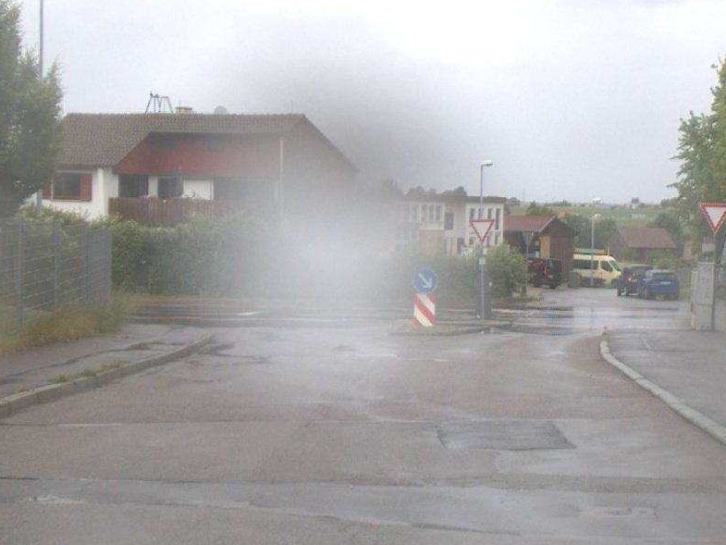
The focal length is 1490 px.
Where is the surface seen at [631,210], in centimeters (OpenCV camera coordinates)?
(715, -159, 3939)

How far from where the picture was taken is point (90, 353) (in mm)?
25314

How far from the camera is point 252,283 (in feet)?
216

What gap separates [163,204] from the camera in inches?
2943

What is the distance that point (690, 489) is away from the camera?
35.6 ft

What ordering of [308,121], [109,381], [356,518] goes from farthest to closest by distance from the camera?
1. [308,121]
2. [109,381]
3. [356,518]

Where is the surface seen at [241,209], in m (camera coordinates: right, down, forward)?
(-5.88, -2.92, 74.14)

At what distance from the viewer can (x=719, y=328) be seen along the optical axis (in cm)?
3489

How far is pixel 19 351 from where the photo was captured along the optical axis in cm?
2517

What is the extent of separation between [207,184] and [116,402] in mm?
59990

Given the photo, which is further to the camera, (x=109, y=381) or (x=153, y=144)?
(x=153, y=144)

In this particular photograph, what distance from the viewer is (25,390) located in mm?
18134

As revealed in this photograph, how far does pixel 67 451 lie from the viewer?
13.2m

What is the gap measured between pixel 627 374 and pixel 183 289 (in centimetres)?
4561

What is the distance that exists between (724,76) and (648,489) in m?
32.7

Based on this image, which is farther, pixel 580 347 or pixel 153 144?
pixel 153 144

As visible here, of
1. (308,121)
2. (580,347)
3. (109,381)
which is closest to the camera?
(109,381)

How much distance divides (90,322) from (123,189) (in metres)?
47.1

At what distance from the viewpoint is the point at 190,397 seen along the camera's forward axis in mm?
18923

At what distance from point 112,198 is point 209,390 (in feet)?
187

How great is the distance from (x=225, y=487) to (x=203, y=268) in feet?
183

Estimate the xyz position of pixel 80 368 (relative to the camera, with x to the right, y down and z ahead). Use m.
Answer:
(-4.03, 1.32, 21.98)
